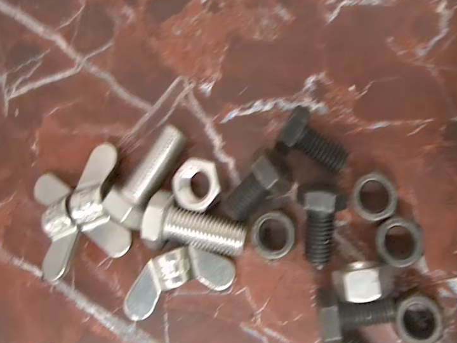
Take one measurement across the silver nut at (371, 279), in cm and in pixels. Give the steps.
Actual span ~ 2.5 cm
Edges: (334, 286), (392, 276)
Apparent span = sqrt((392 - 334)**2 + (286 - 276)**2) = 59 px
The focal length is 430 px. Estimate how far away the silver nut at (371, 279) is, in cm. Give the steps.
Distance from the camera = focal length * actual span / apparent span = 430 * 2.5 / 59 = 18.2 cm
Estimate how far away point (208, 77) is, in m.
0.232
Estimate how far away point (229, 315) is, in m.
0.216
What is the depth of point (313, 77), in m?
0.221
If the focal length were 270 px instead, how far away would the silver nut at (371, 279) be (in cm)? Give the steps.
Distance from the camera = focal length * actual span / apparent span = 270 * 2.5 / 59 = 11.4 cm
